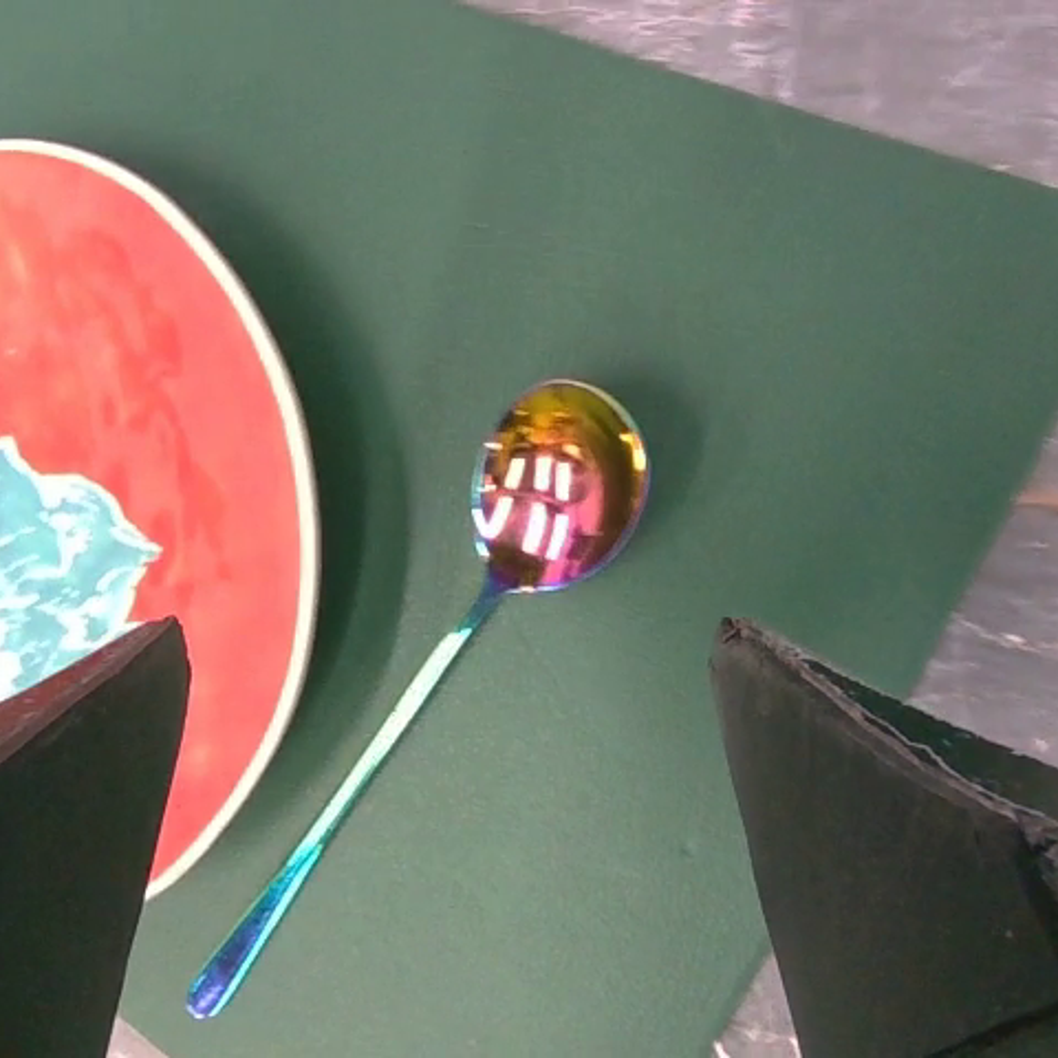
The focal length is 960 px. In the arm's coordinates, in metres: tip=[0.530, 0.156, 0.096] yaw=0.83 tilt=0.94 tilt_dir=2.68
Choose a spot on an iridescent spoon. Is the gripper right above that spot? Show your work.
Iridescent spoon: at (563, 472)
Spot straight below the gripper: (577, 604)
Offset right in the image ≈ 0.004 m
Offset up in the image ≈ 0.030 m
Image right, in the arm's axes = (cos(yaw), sin(yaw)) = (cos(0.83), sin(0.83)) = (0.675, 0.738)
Image up, in the arm's axes = (-sin(yaw), cos(yaw)) = (-0.738, 0.675)
Move = offset right × image right + offset up × image up = 0.004 × (0.675, 0.738) + 0.030 × (-0.738, 0.675) = (-0.019, 0.023) m
New position = tip + move = (0.530, 0.156) + (-0.019, 0.023) = (0.511, 0.179) m
Length of the move = √((-0.019)² + 0.023²) = 0.030 m
Lined up (within 0.02 m)? 0.030 ≥ 0.02, so no
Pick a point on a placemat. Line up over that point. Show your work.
Placemat: at (505, 210)
Spot straight below the gripper: (577, 604)
Offset right in the image ≈ -0.018 m
Offset up in the image ≈ 0.096 m
Image right, in the arm's axes = (cos(yaw), sin(yaw)) = (cos(0.83), sin(0.83)) = (0.675, 0.738)
Image up, in the arm's axes = (-sin(yaw), cos(yaw)) = (-0.738, 0.675)
Move = offset right × image right + offset up × image up = -0.018 × (0.675, 0.738) + 0.096 × (-0.738, 0.675) = (-0.083, 0.052) m
New position = tip + move = (0.530, 0.156) + (-0.083, 0.052) = (0.447, 0.208) m
Length of the move = √((-0.083)² + 0.052²) = 0.098 m
Lined up already (within 0.02 m)? 0.098 ≥ 0.02, so no
